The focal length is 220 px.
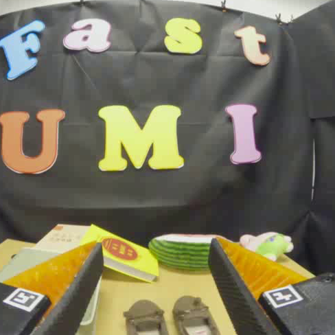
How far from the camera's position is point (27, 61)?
0.857 metres

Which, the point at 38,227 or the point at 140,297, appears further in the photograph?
the point at 38,227

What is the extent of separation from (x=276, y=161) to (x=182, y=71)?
67.7cm

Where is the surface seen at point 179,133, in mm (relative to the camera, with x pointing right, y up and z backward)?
(54, 171, -982)

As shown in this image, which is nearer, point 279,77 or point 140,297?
point 140,297

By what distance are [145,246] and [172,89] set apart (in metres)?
0.832

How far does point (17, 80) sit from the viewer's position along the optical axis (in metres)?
0.854

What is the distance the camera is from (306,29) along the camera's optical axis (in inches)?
34.38

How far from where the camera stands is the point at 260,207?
1.038 meters

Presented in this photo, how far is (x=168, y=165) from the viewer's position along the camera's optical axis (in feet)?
3.181

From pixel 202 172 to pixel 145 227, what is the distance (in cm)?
37.9

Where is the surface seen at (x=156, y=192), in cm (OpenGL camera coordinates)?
(-4.8, -12.4, -96.1)

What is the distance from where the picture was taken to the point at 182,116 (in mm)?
986

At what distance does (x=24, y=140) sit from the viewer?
86.8 cm

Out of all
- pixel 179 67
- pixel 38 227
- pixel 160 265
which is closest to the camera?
pixel 160 265

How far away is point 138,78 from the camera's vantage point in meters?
0.959

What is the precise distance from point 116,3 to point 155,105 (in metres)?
0.775
